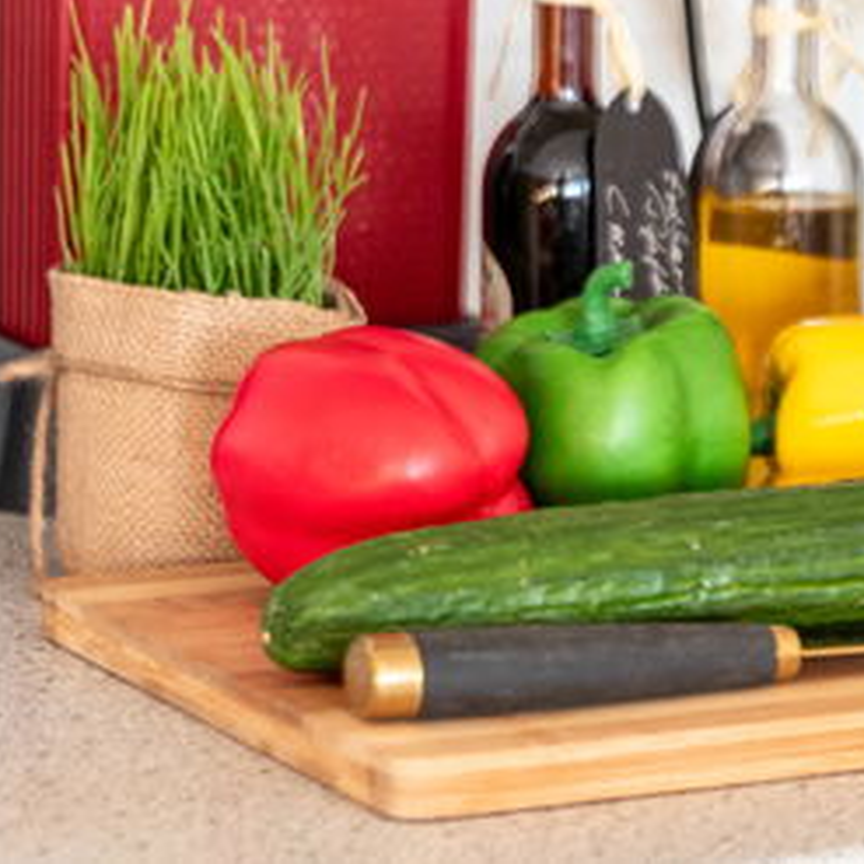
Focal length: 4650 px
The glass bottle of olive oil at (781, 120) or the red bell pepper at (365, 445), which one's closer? Looks like the red bell pepper.
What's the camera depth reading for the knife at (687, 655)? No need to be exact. 1.3 m.
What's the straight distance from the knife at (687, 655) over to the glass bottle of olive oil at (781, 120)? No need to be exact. roughly 0.3 m
